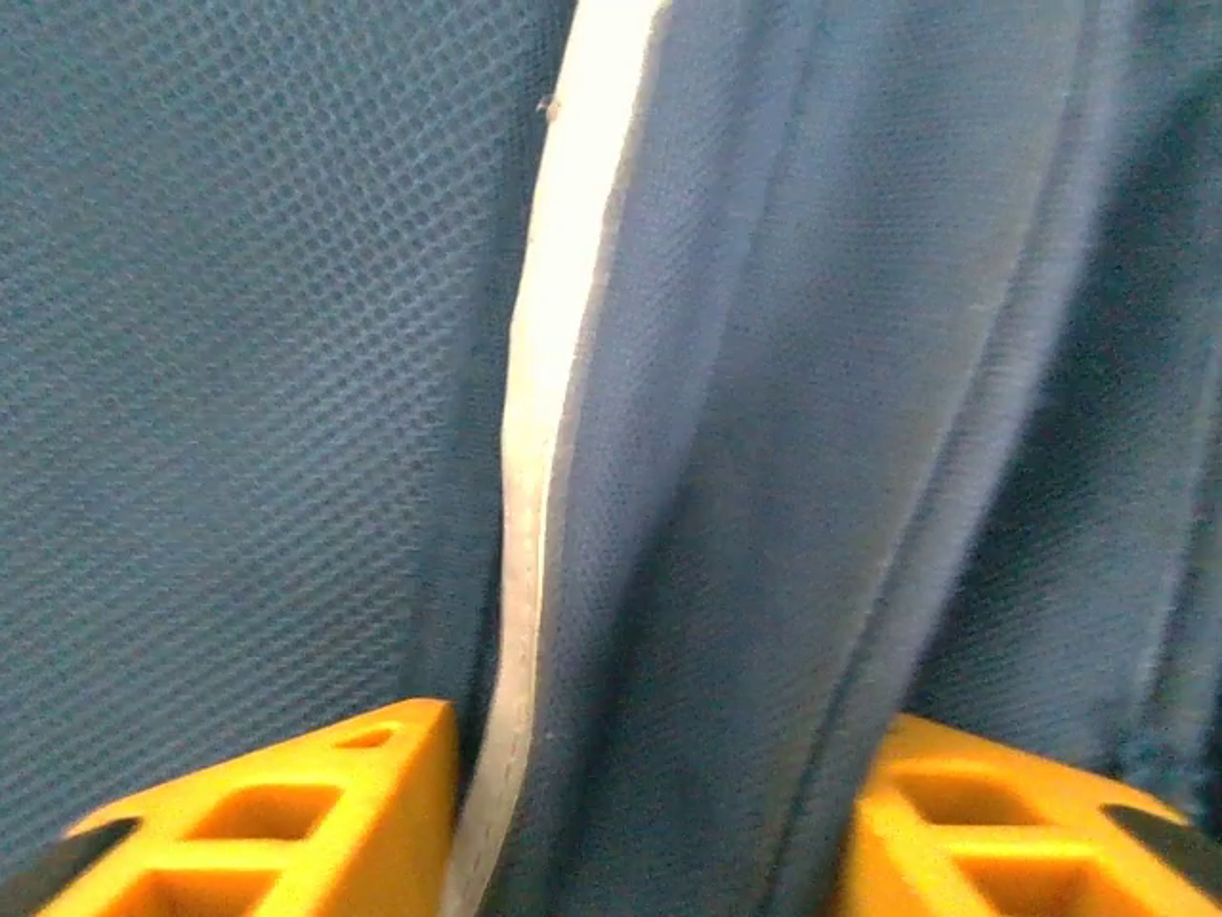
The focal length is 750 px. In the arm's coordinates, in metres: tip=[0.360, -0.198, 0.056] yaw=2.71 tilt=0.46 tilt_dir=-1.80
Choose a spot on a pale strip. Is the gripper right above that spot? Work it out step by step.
Pale strip: at (545, 423)
Where the gripper would land: (609, 725)
Gap right in the picture ≈ -0.005 m
Gap up in the picture ≈ 0.037 m
Picture right, in the arm's axes = (cos(yaw), sin(yaw)) = (cos(2.71), sin(2.71)) = (-0.908, 0.418)
Picture up, in the arm's axes = (-sin(yaw), cos(yaw)) = (-0.418, -0.908)
Move = gap right · picture right + gap up · picture up = -0.005 · (-0.908, 0.418) + 0.037 · (-0.418, -0.908) = (-0.011, -0.036) m
Goal = tip + move = (0.360, -0.198) + (-0.011, -0.036) = (0.349, -0.234) m
Length of the move = √((-0.011)² + (-0.036)²) = 0.038 m
Lined up (within 0.02 m)? 0.038 ≥ 0.02, so no
